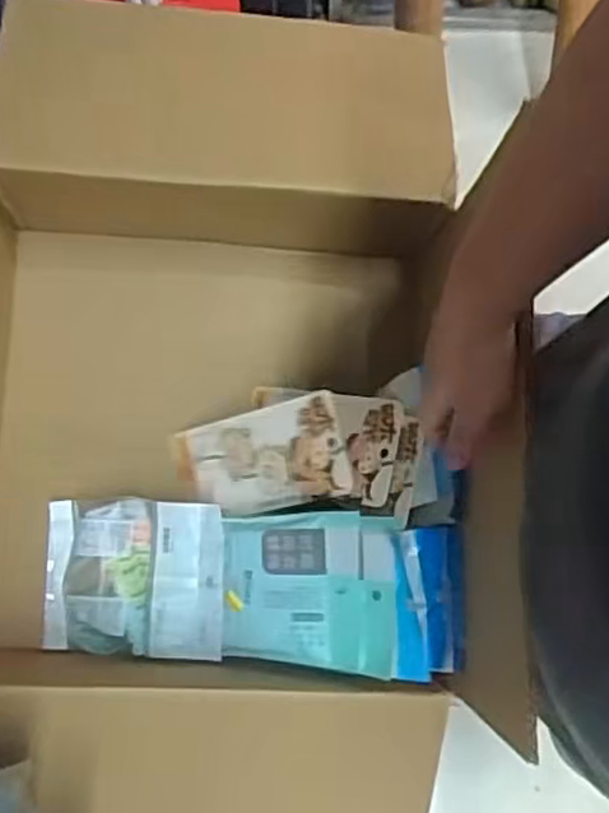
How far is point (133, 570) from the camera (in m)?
0.792
